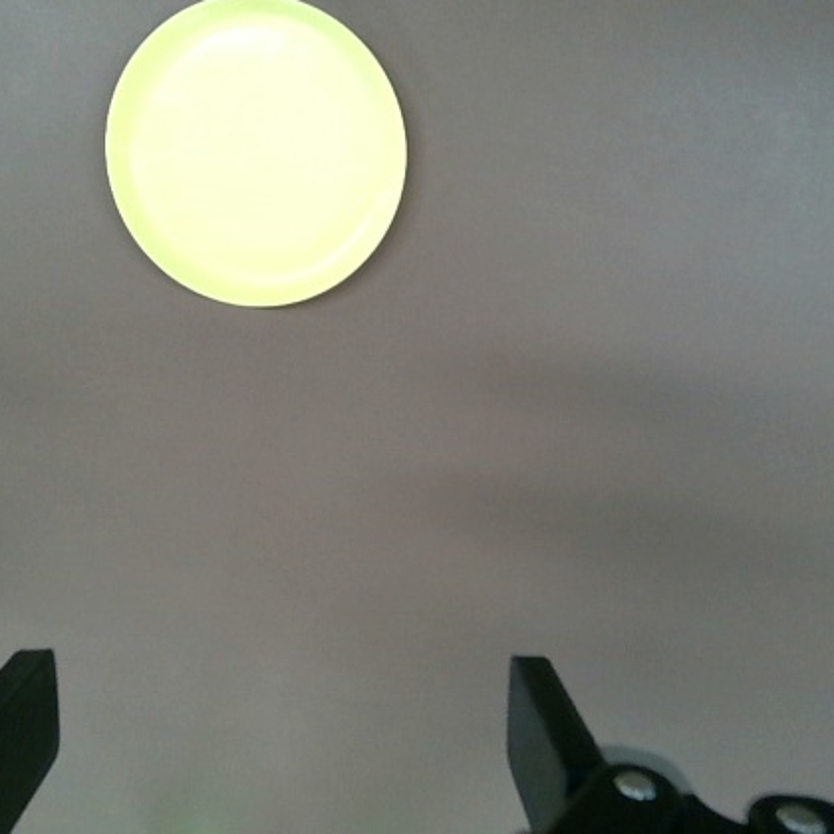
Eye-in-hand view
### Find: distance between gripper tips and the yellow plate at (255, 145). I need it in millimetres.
386 mm

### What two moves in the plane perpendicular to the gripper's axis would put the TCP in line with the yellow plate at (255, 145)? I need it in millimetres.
left: 41 mm, up: 176 mm

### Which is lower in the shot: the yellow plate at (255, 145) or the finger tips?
the finger tips

